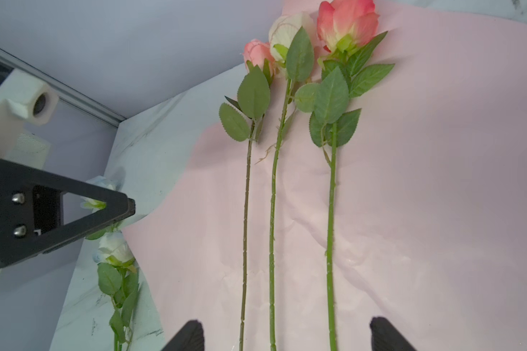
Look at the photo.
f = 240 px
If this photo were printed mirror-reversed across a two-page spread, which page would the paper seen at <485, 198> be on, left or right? Left.
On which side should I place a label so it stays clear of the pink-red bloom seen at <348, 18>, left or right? Left.
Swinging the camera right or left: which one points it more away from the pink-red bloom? Left.
